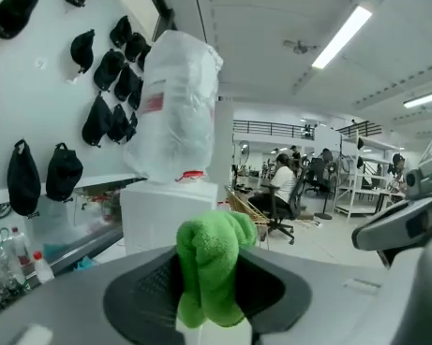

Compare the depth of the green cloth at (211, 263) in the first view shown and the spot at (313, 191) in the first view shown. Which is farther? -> As for the green cloth at (211, 263) in the first view shown and the spot at (313, 191) in the first view shown, the farther away is the spot at (313, 191) in the first view shown.
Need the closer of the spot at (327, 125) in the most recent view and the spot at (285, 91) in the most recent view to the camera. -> Between the spot at (327, 125) in the most recent view and the spot at (285, 91) in the most recent view, the one that comes first in depth is the spot at (285, 91) in the most recent view.
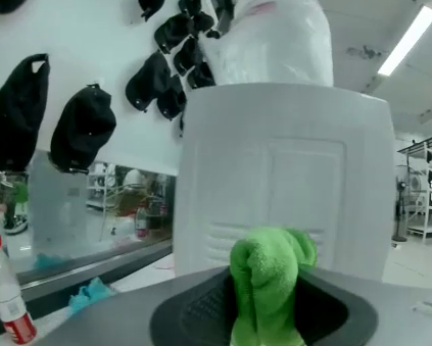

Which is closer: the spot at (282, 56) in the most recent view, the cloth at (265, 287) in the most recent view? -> The spot at (282, 56) in the most recent view and the cloth at (265, 287) in the most recent view differ in depth, and the closer of them is the cloth at (265, 287) in the most recent view.
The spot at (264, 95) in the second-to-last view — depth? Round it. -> The distance from the camera to the spot at (264, 95) in the second-to-last view is 3.4 m.
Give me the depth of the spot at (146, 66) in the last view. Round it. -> Measured from the camera, the spot at (146, 66) in the last view is 0.5 m away.
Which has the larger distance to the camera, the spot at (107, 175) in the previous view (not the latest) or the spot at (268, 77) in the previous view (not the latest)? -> Seen from the camera, of the spot at (107, 175) in the previous view (not the latest) and the spot at (268, 77) in the previous view (not the latest) the further one is the spot at (268, 77) in the previous view (not the latest).
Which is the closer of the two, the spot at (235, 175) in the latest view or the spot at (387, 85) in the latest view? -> The spot at (235, 175) in the latest view and the spot at (387, 85) in the latest view differ in depth, and the closer of them is the spot at (235, 175) in the latest view.
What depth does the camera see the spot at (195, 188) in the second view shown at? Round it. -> Along the camera's viewing axis, the spot at (195, 188) in the second view shown is 0.2 m out.
